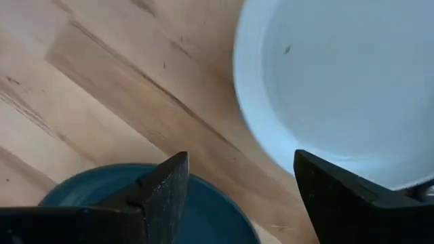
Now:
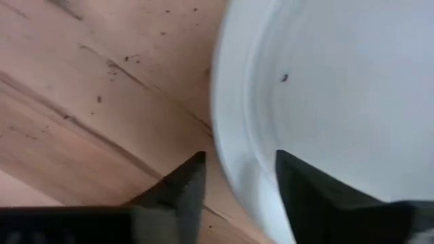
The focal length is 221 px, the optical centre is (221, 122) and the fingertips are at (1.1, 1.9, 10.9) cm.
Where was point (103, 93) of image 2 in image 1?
[167, 61]
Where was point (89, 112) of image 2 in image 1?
[158, 74]
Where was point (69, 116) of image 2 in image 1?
[146, 76]
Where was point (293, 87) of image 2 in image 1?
[295, 56]
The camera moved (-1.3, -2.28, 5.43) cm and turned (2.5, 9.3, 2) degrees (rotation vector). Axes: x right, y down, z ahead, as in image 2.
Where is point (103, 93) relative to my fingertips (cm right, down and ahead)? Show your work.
In image 1: (167, 61)
Lens distortion: small
With the camera's turn undone = (167, 61) rotated by (-2.5, -9.3, -2) degrees = (126, 71)
Disparity in x = 126 - 103 = 23 px
Pixels from centre = 126 - 221 = -95 px
Depth = (focal length × move right - pixels from centre × move ahead) / disparity = (221 × (-1.3) - (-95) × 5.43) / 23 = (-287.3 - (-515.85)) / 23 = 228.55 / 23 = 9.9 cm
Right of the camera = (x - centre x) × depth / focal length = (103 - 221) × 9.9 / 221 = -5.3 cm
Down from the camera = (y - centre y) × depth / focal length = (93 - 122) × 9.9 / 221 = -1.3 cm
Offset = (right, down, depth) - fingertips = (-5.3, -1.3, 9.9) - (1.1, 1.9, 10.9) = (-6.4, -3.2, -1.0) cm
If I closed now, would that point be between the fingertips? no
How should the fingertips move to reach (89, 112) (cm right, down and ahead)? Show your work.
In image 1: (158, 74)
Lens distortion: small
With the camera's turn undone = (158, 74) rotated by (-2.5, -9.3, -2) degrees = (116, 84)
Disparity in y = 84 - 112 = -28 px
Pixels from centre = 84 - 122 = -38 px
Depth = (focal length × move down - pixels from centre × move ahead) / disparity = (221 × (-2.28) - (-38) × 5.43) / (-28) = (-503.88 - (-206.34)) / (-28) = -297.54 / (-28) = 10.6 cm
Right of the camera = (x - centre x) × depth / focal length = (89 - 221) × 10.6 / 221 = -6.3 cm
Down from the camera = (y - centre y) × depth / focal length = (112 - 122) × 10.6 / 221 = -0.5 cm
Offset = (right, down, depth) - fingertips = (-6.3, -0.5, 10.6) - (1.1, 1.9, 10.9) = (-7.4, -2.4, -0.3) cm
If I closed now, would that point be between the fingertips? no
